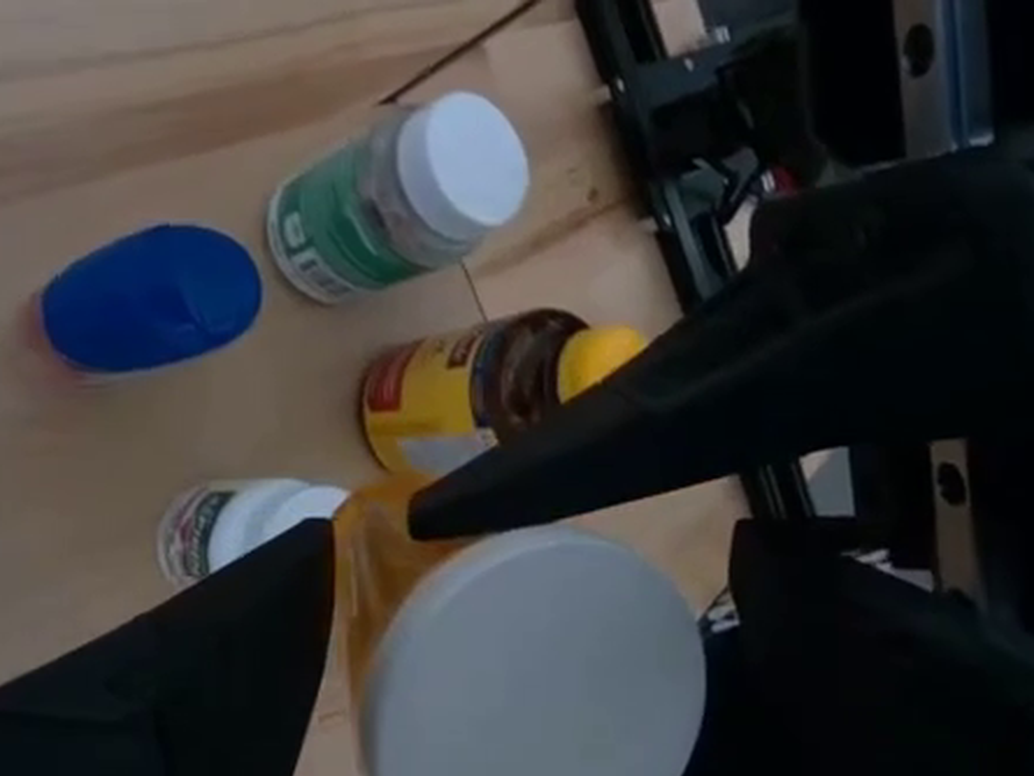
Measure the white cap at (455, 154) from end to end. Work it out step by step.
Real span: about 4.6 cm
Endpoints: (428, 107), (496, 226)
Apparent span = sqrt((496 - 428)^2 + (226 - 107)^2) = 137 px
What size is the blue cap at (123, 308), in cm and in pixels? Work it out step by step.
Real span: about 6.3 cm
Endpoints: (48, 333), (253, 265)
Apparent span = sqrt((253 - 48)^2 + (333 - 265)^2) = 216 px
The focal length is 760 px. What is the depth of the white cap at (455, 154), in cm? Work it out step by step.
Depth = focal length * real span / apparent span = 760 * 4.6 / 137 = 25.5 cm
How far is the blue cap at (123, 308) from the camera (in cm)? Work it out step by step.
Depth = focal length * real span / apparent span = 760 * 6.3 / 216 = 22.2 cm
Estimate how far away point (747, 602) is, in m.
0.100
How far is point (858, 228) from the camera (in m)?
0.093
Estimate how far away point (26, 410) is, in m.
0.272
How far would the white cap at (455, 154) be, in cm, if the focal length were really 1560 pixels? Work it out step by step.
Depth = focal length * real span / apparent span = 1560 * 4.6 / 137 = 52.4 cm
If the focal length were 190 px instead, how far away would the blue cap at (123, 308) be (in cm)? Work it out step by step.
Depth = focal length * real span / apparent span = 190 * 6.3 / 216 = 5.5 cm
